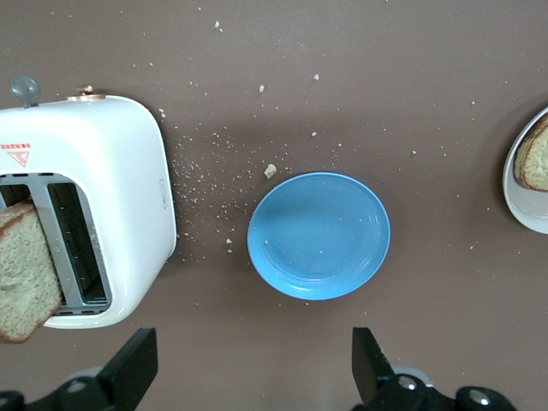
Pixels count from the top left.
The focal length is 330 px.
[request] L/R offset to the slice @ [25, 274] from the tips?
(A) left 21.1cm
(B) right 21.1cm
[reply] (A)
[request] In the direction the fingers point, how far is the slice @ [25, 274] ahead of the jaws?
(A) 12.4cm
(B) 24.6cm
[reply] (A)
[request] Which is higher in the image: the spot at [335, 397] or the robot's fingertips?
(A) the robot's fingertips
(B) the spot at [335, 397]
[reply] (A)
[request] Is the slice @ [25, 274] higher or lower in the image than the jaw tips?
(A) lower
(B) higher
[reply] (B)
